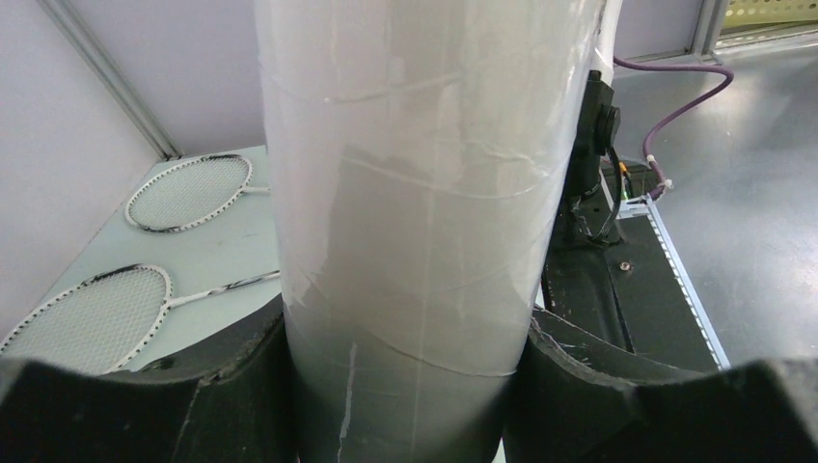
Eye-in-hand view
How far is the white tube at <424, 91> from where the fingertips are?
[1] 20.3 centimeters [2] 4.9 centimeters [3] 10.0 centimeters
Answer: 3
